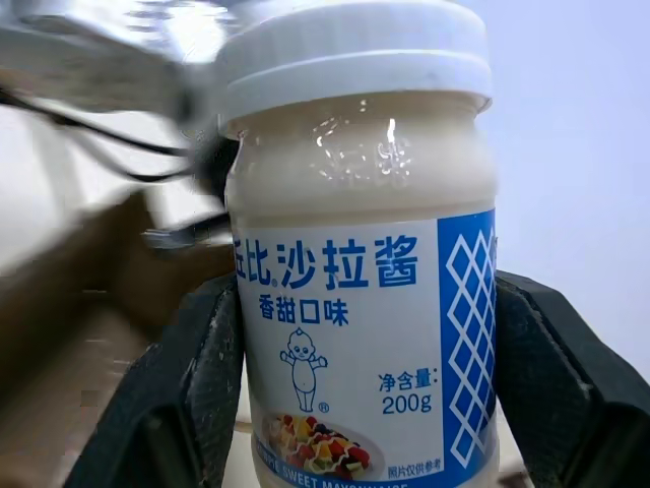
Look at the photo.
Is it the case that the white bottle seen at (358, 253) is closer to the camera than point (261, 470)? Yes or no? Yes
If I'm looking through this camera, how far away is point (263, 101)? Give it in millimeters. 64 mm
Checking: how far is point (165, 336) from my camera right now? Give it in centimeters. 6.9 cm
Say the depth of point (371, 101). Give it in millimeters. 61 mm
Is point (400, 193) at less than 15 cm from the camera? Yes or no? Yes
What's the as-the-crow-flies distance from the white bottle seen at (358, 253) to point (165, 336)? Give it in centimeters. 3.6 cm
